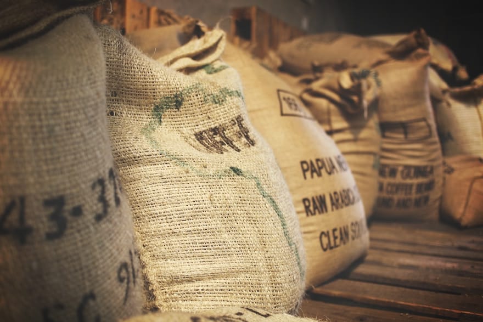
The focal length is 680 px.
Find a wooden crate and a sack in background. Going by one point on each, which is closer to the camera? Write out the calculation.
Wooden crate: at (259, 30), depth: about 353.4 cm
Sack in background: at (201, 184), depth: about 161.2 cm
Depths: 161.2 < 353.4
Answer: sack in background
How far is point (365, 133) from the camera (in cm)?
267.5
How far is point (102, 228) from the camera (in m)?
1.319
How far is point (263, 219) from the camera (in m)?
1.644
